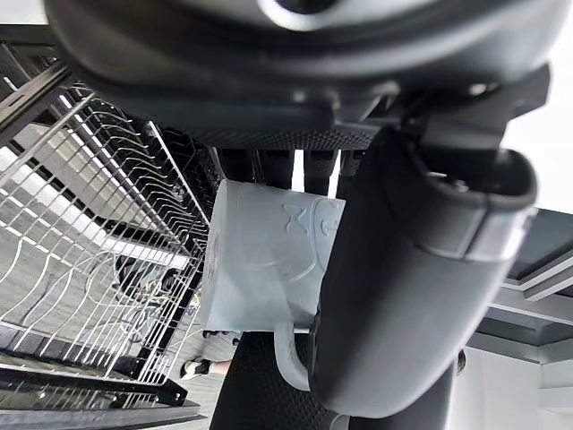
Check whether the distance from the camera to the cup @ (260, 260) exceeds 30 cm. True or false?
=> False
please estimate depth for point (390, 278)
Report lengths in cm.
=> 5.1 cm
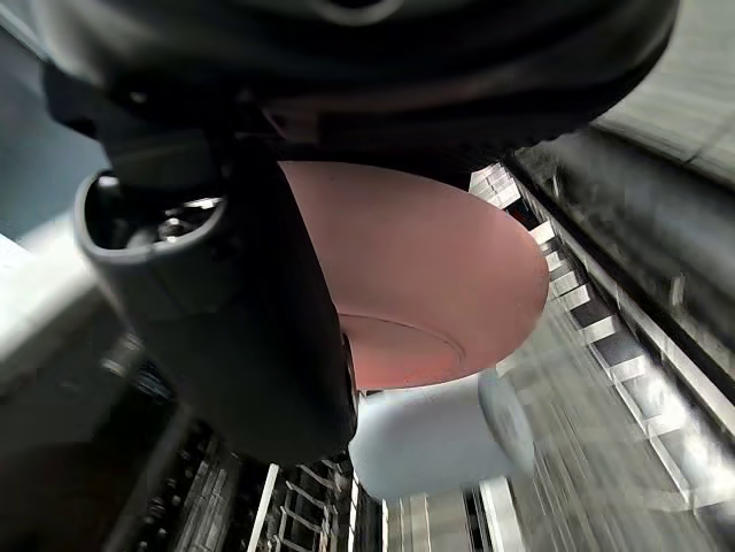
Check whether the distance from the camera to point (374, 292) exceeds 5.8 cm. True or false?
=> True
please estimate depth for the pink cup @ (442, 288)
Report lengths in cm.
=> 9.0 cm
